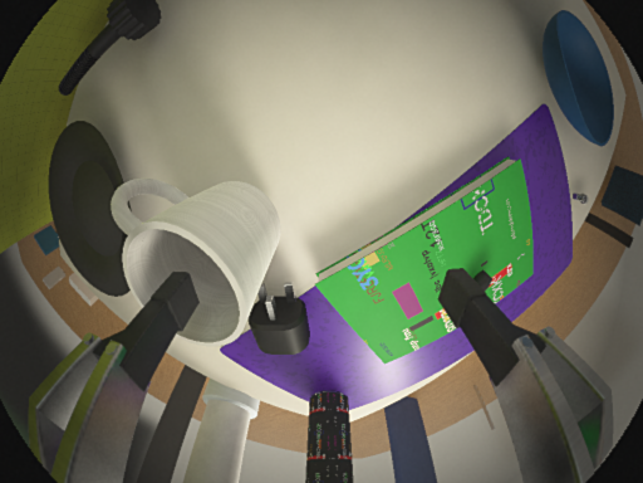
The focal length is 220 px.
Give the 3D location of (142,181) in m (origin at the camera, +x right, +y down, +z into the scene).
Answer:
(-0.107, -0.036, 0.099)

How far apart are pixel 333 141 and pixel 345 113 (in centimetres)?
2.0

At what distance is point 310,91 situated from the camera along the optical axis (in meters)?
0.12

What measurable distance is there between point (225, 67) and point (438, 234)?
0.18 metres

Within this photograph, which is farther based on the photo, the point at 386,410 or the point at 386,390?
the point at 386,410

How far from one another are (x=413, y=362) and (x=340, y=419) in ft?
0.36

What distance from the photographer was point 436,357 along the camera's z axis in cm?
21.9

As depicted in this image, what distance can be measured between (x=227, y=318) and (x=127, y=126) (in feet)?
0.57

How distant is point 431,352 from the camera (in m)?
0.21

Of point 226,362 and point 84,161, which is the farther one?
point 226,362

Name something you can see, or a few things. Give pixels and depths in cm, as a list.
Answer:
- mug [220, 232]: 8.0 cm
- book [420, 257]: 14.4 cm
- plug [280, 323]: 14.5 cm
- can [329, 439]: 17.8 cm
- plate [88, 206]: 13.9 cm

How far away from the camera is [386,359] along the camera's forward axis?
192 millimetres

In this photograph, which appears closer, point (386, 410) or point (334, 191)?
point (334, 191)

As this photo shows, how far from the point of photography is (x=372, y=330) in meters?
0.17

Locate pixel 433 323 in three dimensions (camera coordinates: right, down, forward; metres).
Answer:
(0.101, 0.074, 0.173)

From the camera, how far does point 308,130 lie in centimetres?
12.5

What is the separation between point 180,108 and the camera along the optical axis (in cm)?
11.5

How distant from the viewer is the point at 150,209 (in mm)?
146
